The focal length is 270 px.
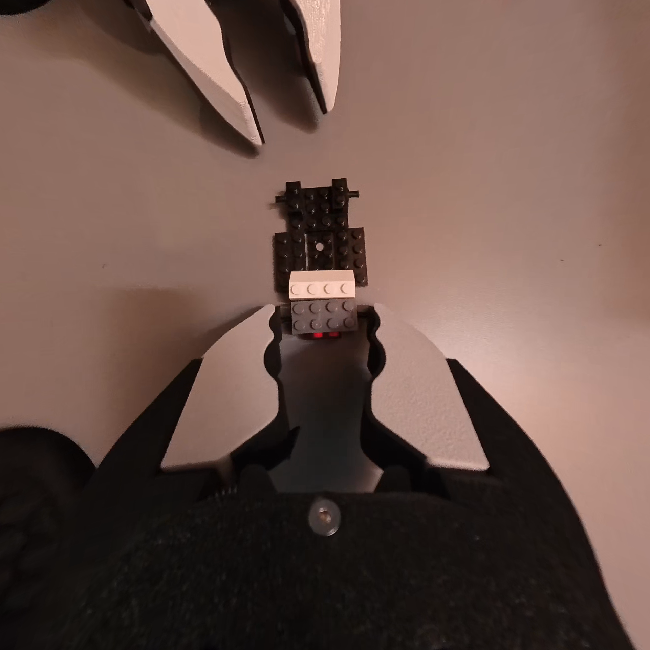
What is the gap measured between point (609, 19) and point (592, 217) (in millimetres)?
123

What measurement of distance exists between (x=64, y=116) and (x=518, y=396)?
0.974ft

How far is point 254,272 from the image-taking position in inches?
5.91

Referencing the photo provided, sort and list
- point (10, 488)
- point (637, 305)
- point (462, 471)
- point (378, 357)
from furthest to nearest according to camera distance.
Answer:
point (637, 305) > point (10, 488) > point (378, 357) > point (462, 471)

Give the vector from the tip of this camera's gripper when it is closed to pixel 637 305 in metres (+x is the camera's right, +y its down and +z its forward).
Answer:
(0.171, -0.003, 0.005)

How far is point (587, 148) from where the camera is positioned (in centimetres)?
15.6

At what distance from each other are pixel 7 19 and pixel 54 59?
3.8cm

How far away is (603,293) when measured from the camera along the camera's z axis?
150 mm

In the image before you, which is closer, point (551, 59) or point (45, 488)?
point (45, 488)

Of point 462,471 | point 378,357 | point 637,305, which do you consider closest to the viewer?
point 462,471

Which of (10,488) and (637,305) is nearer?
(10,488)

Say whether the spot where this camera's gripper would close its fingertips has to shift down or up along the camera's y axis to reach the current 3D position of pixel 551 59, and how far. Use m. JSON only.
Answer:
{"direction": "up", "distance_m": 0.148}

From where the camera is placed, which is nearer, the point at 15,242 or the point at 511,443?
the point at 511,443

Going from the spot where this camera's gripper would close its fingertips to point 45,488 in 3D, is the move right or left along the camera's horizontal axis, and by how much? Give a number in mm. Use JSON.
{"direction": "left", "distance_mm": 127}

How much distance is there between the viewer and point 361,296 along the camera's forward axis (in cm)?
14.9

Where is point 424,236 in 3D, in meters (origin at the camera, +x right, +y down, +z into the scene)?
(0.055, -0.050, 0.152)

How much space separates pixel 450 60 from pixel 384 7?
0.051 m

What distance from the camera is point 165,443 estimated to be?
66mm

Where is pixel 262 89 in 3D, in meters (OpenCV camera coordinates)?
(-0.036, -0.137, 0.158)

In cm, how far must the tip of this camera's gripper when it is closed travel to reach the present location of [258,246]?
5.2

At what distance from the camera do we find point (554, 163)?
0.155m

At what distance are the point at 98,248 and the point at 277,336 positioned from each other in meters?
0.118

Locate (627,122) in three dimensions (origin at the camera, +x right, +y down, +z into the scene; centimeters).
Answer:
(17.5, -11.7, 15.7)

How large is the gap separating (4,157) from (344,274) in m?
0.203

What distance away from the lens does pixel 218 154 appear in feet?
0.509

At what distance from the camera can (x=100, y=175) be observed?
0.503ft

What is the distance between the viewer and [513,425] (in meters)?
0.070
